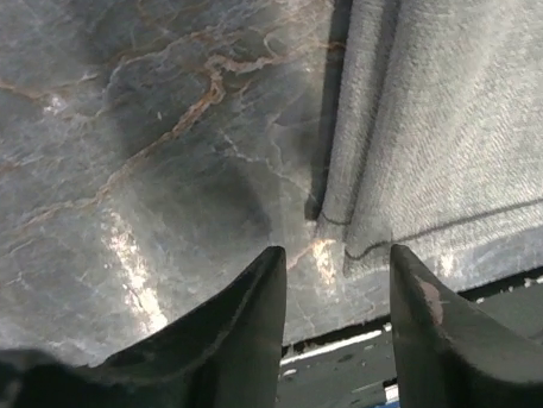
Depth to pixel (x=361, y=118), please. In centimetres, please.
13.0 centimetres from the camera.
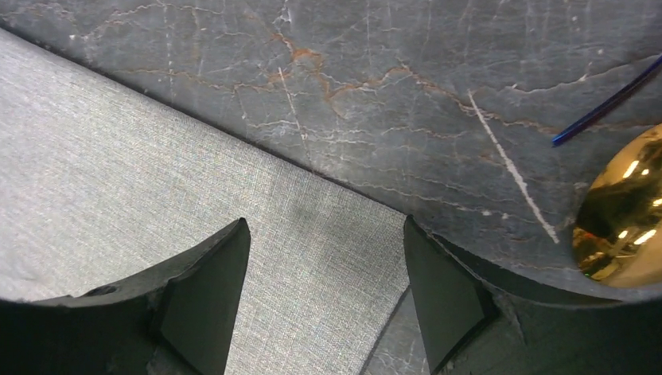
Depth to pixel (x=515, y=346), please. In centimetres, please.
6.2 centimetres from the camera.
